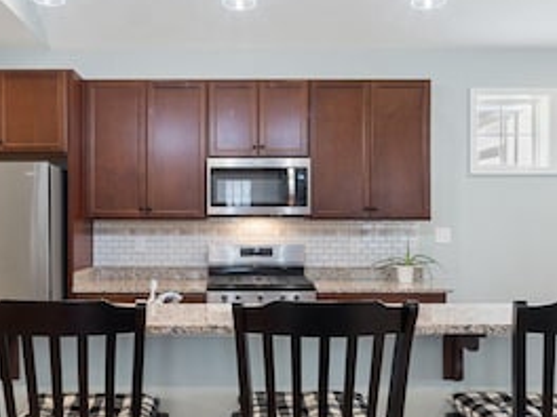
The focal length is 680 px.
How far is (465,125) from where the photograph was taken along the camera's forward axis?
5.31 metres

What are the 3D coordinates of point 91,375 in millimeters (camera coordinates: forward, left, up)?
(2161, 610, -545)

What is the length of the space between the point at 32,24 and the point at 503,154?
3629 mm

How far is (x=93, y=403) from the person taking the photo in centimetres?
193

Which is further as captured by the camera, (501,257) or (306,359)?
(501,257)

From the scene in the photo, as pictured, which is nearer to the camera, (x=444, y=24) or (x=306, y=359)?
(x=306, y=359)

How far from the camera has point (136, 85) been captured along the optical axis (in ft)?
15.5

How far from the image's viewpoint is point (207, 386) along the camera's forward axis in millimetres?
2214

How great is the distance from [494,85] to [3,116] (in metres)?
3.62

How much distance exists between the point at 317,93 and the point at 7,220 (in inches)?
88.4

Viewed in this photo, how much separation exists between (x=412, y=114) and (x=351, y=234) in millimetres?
996

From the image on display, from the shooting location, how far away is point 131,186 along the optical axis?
15.5ft

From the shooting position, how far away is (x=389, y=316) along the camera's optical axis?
1589mm

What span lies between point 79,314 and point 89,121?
134 inches

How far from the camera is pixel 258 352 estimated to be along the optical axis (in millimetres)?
2204

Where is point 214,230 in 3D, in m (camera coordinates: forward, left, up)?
(5.09, 0.50, -0.17)

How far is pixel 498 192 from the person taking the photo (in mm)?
5340

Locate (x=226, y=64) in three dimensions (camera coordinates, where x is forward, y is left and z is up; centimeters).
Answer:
(519, 41, 110)

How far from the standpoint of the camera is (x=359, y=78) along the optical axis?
505 cm

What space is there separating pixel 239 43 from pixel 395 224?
181 cm

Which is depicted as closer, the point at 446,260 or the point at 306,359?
the point at 306,359
